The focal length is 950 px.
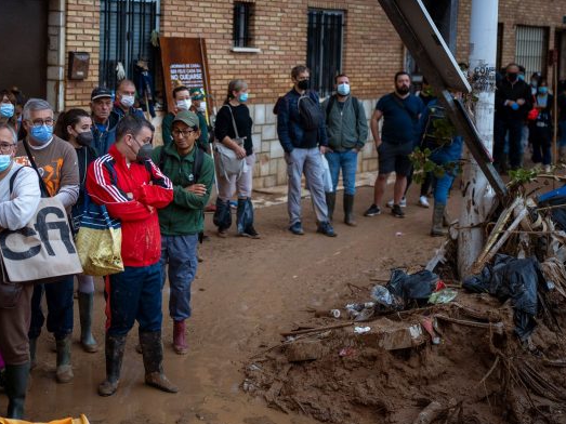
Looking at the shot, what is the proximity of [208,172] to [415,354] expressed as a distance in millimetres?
1975

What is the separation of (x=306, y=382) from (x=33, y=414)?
189cm

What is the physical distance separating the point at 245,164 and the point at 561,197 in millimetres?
3501

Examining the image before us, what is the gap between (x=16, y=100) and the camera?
8759mm

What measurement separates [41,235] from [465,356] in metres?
3.18

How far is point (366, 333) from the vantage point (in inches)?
270

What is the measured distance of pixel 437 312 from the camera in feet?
23.2

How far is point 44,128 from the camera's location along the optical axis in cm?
647

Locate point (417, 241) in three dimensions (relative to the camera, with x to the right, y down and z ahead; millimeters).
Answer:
(1574, 349, 11192)

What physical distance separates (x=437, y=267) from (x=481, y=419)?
2.09 m

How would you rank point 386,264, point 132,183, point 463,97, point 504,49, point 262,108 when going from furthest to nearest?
point 504,49, point 262,108, point 386,264, point 463,97, point 132,183

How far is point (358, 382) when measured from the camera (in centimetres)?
668

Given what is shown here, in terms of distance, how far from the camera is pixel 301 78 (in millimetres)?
10803

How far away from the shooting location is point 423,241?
11186mm

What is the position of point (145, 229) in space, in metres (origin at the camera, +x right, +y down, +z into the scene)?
(-0.90, 0.12, 6.22)

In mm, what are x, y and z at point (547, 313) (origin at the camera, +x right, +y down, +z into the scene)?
(2043, 783, 7402)

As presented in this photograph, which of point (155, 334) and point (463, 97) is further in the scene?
point (463, 97)

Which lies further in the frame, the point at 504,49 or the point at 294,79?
the point at 504,49

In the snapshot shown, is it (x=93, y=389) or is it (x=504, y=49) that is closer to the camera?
(x=93, y=389)

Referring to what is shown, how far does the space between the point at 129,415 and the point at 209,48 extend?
7.98m

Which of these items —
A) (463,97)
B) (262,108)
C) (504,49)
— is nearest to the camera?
(463,97)

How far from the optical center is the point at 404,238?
11.3 metres

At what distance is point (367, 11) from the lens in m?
16.2
